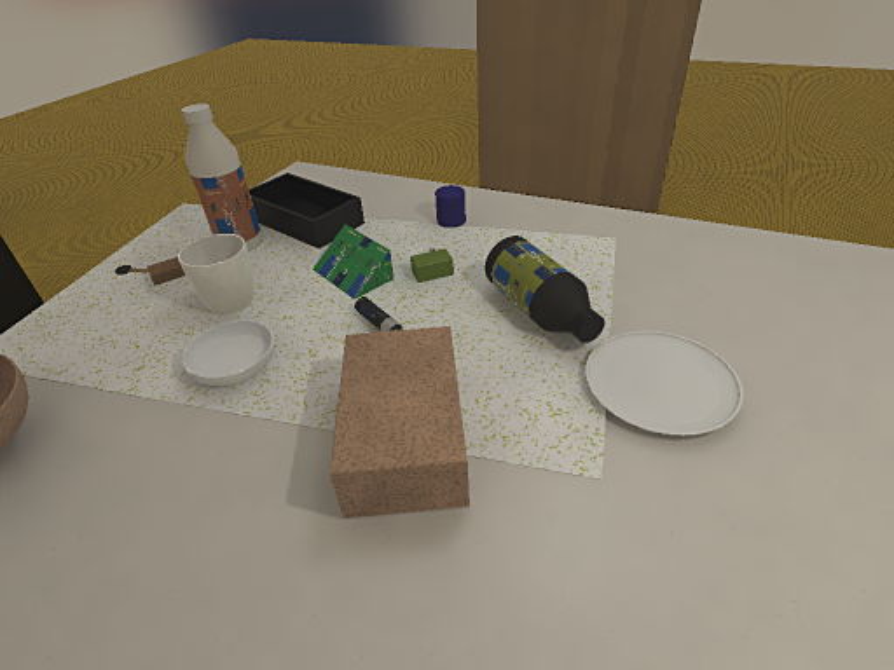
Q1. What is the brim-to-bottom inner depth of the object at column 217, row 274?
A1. ~6.3cm

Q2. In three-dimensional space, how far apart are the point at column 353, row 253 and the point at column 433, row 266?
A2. ~9.9cm

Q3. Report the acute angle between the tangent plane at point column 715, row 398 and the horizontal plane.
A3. ~3 degrees

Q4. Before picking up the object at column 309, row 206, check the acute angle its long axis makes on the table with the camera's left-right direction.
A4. ~39 degrees

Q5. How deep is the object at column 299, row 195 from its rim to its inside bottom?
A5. ~3.4cm

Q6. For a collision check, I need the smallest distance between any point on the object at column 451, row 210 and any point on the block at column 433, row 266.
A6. ~9.1cm

